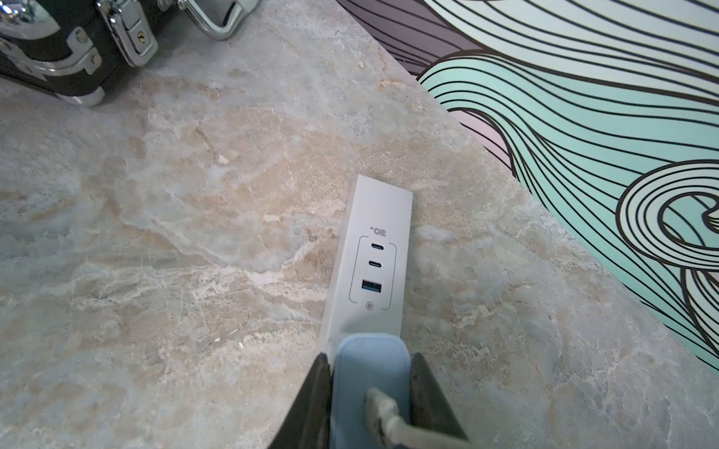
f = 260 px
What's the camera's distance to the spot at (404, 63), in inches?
It's roughly 12.2 inches from the lens.
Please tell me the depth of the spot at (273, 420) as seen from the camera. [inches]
6.0 inches from the camera.
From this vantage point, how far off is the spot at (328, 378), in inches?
Its depth is about 3.4 inches.
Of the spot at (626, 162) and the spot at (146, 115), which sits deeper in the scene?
It would be the spot at (626, 162).
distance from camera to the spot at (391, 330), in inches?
That's 6.3 inches.
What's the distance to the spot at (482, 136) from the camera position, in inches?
The depth is 11.9 inches.
